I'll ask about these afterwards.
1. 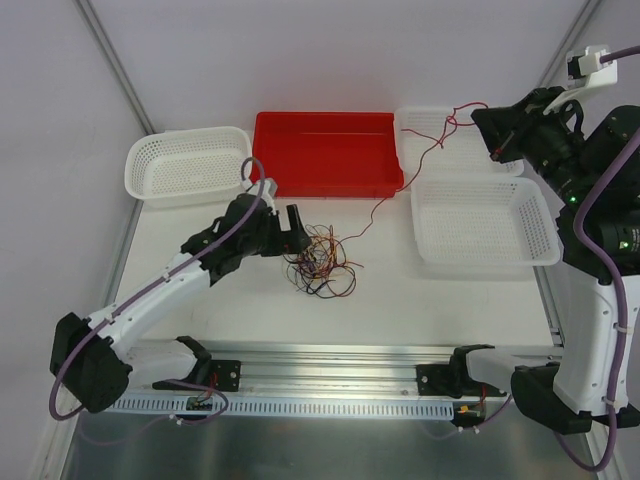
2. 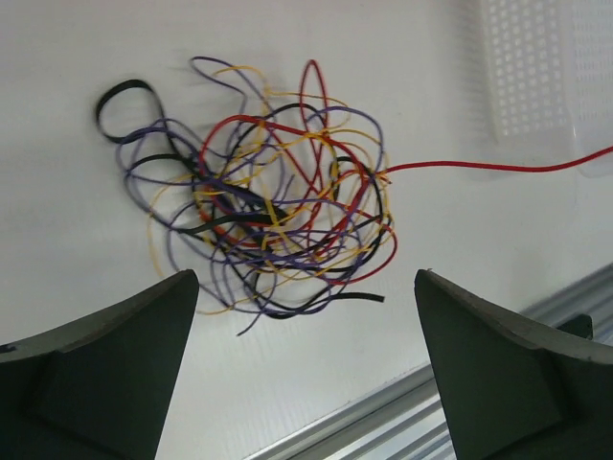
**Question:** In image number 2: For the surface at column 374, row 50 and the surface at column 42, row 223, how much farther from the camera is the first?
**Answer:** approximately 4.1 in

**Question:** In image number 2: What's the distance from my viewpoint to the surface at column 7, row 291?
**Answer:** approximately 9.2 in

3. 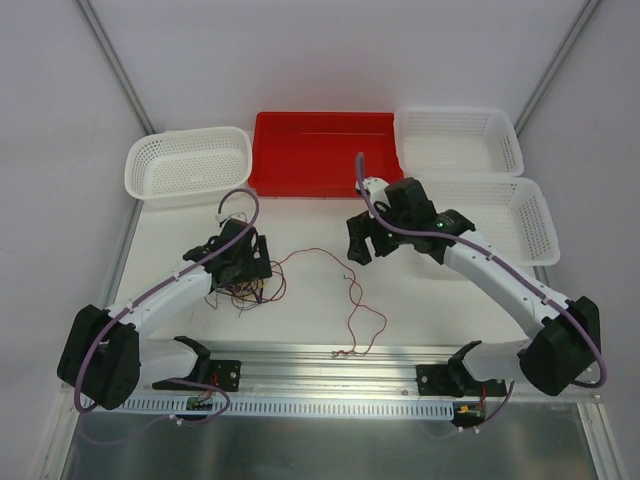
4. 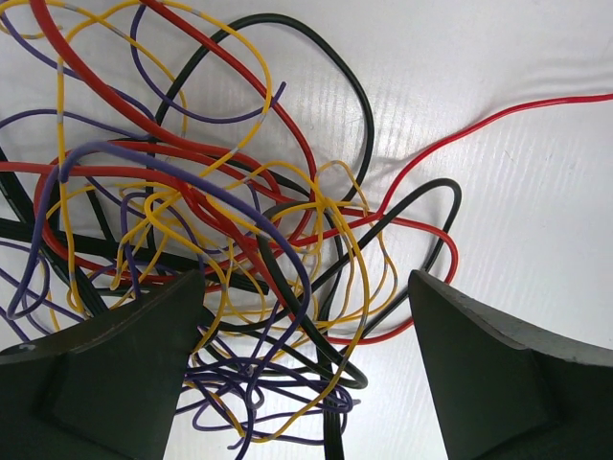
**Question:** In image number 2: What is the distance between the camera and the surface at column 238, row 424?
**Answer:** approximately 12.2 in

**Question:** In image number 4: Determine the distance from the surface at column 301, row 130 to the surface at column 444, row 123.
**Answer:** approximately 2.7 in

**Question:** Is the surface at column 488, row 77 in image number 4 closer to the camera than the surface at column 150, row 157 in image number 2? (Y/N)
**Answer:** Y

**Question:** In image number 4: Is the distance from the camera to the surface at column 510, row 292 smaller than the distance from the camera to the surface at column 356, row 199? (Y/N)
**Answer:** N

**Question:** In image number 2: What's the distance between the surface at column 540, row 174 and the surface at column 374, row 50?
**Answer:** approximately 10.9 in

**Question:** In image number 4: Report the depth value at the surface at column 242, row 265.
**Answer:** approximately 7.3 in

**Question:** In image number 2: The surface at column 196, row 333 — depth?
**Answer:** approximately 11.4 in

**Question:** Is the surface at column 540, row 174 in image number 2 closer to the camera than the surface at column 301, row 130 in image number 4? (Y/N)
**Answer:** N

